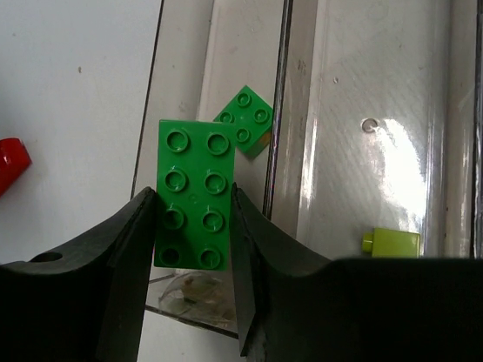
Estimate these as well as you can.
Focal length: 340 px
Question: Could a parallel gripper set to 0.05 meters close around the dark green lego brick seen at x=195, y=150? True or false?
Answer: True

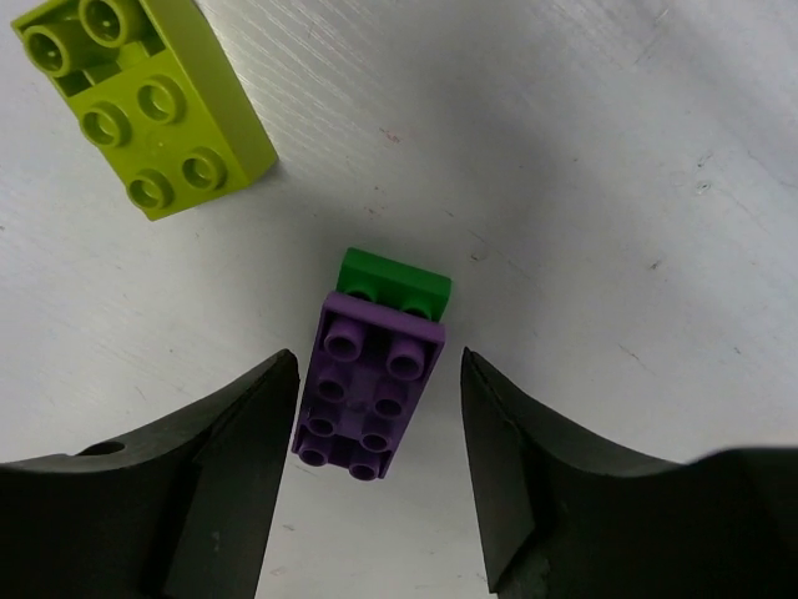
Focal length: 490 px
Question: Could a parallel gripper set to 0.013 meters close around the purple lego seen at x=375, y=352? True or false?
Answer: False

